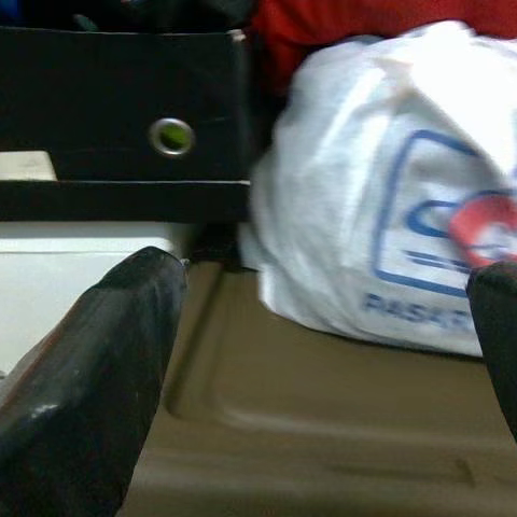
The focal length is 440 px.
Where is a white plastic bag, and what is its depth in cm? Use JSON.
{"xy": [455, 206], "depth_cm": 26.0}
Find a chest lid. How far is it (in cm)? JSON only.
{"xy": [326, 419], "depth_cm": 25.1}
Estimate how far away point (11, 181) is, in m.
0.28
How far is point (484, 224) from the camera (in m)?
0.25
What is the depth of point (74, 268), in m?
0.33
